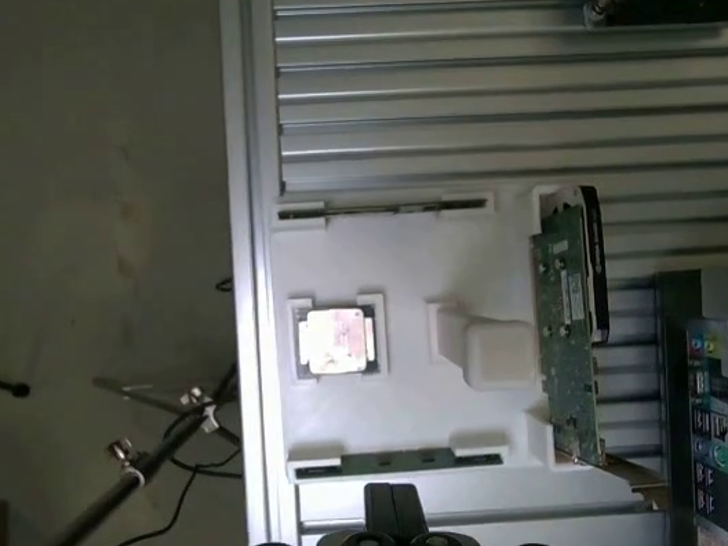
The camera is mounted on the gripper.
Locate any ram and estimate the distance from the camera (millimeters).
x=379, y=462, 355 millimeters
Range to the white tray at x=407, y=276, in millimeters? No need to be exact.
372
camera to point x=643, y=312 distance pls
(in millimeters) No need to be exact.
385
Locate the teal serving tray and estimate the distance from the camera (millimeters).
teal serving tray not visible
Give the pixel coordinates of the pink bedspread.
no pink bedspread in this image
